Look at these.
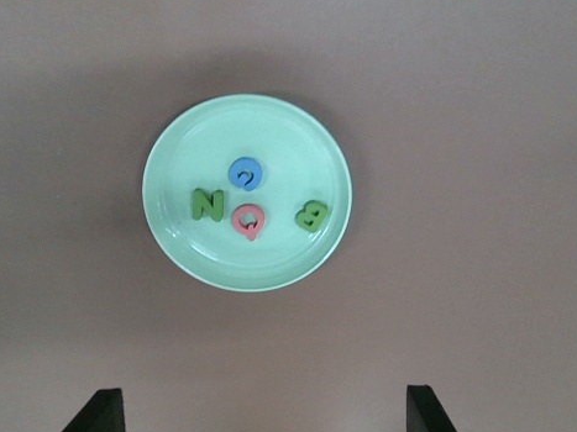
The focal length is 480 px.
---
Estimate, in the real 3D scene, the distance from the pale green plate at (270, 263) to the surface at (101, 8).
283 mm or so.
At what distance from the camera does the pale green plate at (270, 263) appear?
It's 498 mm away.
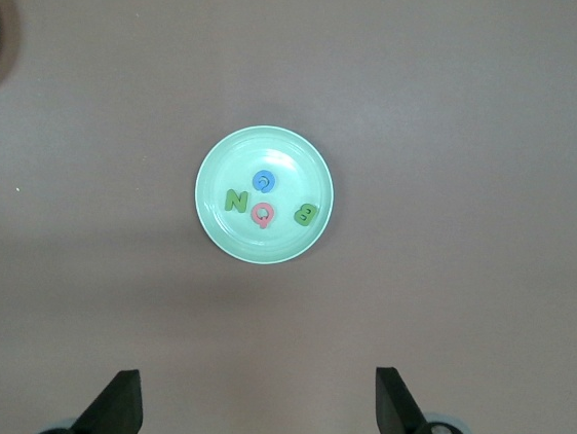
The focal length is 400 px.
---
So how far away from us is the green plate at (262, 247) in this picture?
Maybe 594 mm.
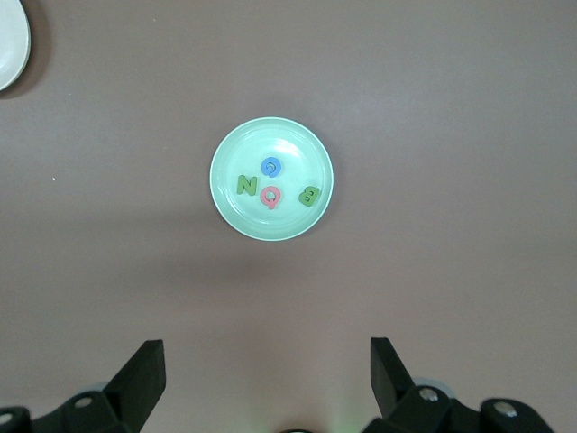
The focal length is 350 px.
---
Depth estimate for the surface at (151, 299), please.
About 626 mm from the camera.
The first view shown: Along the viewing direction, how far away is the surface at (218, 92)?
Maybe 445 mm.
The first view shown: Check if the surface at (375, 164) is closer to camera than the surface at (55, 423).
yep
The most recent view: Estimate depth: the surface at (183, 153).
Approximately 580 mm.
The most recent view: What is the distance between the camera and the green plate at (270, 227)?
Close to 585 mm.
